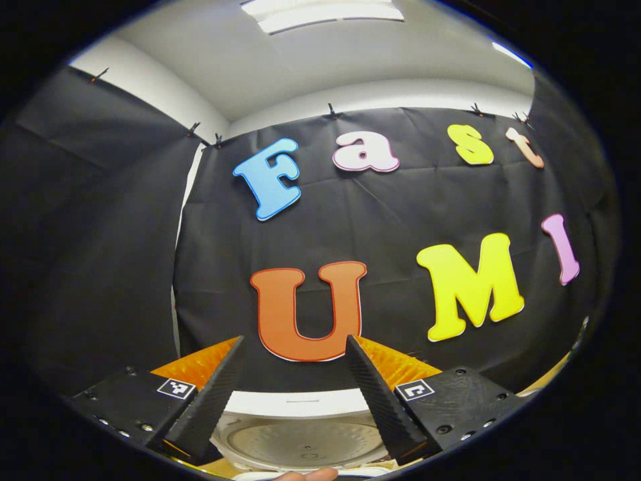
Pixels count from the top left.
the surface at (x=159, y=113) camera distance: 20.9 inches.
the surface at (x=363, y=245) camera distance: 21.3 inches.
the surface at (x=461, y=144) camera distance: 24.2 inches.
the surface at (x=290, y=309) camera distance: 19.4 inches.
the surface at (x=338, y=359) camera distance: 16.7 inches.
